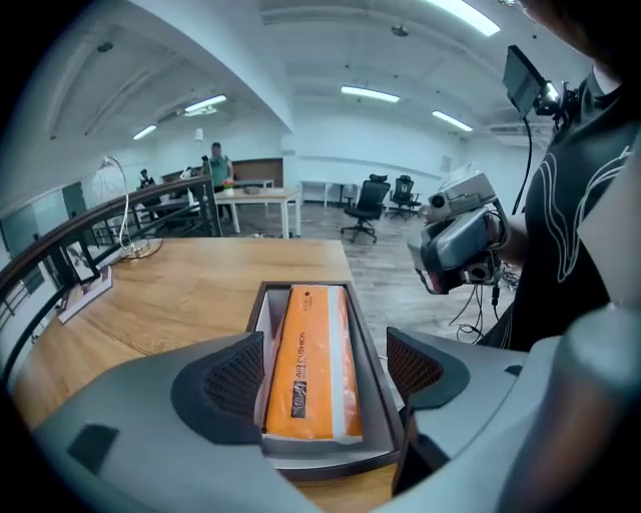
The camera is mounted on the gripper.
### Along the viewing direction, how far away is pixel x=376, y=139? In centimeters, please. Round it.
About 372 centimeters.

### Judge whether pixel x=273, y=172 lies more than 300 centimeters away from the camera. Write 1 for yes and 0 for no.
1

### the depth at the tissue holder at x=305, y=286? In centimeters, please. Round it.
It's roughly 20 centimeters from the lens.

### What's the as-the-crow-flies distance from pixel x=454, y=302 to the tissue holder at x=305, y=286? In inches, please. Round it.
They're about 75 inches apart.

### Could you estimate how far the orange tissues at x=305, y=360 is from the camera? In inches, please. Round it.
The orange tissues at x=305, y=360 sits about 5 inches away.

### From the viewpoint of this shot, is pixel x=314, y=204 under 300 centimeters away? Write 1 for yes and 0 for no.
0

